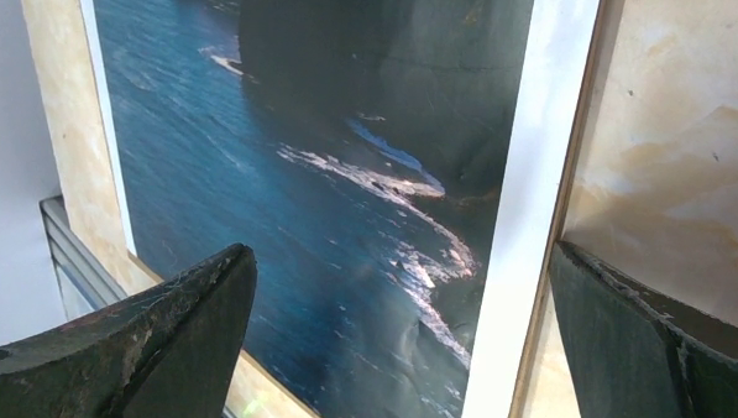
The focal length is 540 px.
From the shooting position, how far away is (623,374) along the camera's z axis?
9.7 cm

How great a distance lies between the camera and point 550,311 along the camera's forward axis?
0.158m

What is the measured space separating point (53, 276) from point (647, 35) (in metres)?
0.629

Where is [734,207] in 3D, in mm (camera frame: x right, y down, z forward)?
(82, 0, 113)

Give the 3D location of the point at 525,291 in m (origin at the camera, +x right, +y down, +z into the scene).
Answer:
(0.048, 0.025, 0.160)

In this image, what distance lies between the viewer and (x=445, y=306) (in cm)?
18.6

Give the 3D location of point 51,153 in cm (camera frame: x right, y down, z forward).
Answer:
(-29.6, -5.2, 52.3)

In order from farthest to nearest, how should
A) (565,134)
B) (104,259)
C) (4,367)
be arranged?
(104,259) > (565,134) > (4,367)

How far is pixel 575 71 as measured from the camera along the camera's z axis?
12.5cm

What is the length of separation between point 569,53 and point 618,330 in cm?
6.6

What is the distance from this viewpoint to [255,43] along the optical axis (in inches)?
8.47

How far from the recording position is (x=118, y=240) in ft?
1.369

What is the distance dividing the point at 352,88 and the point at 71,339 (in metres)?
0.122

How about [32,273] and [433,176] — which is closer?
[433,176]

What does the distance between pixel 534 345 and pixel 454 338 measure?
0.031 metres

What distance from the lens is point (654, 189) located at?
0.409 feet

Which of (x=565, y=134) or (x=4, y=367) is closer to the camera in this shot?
(x=4, y=367)

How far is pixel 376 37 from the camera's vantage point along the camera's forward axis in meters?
0.168

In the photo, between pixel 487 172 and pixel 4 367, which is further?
pixel 487 172

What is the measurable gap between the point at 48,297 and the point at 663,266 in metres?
0.630

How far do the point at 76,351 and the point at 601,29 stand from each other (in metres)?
0.121

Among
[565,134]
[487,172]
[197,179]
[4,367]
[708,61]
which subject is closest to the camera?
[4,367]

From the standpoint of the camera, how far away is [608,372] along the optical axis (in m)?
0.105
